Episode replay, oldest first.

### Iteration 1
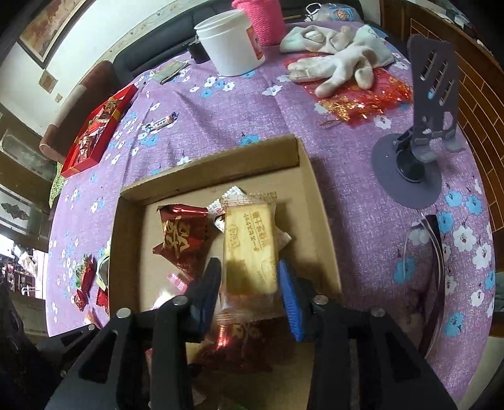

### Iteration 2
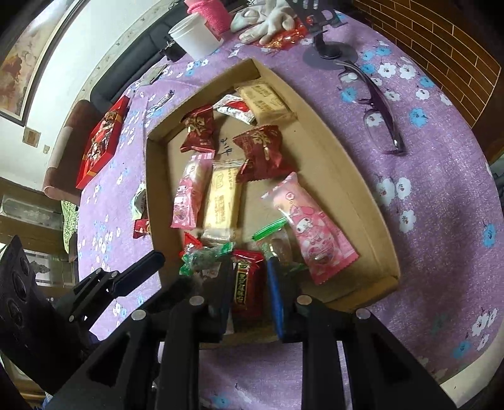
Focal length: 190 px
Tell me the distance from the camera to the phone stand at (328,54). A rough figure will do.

7 in

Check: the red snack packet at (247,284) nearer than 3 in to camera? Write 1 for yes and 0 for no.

0

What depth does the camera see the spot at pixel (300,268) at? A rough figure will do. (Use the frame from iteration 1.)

5 in

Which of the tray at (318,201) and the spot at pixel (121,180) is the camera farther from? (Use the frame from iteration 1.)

the spot at pixel (121,180)

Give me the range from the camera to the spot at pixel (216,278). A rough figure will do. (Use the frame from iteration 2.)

4 in

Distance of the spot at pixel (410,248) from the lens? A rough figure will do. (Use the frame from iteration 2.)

5 in

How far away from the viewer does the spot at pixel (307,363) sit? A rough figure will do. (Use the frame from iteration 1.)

4 in

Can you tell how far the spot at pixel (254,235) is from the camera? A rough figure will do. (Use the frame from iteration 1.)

5 in

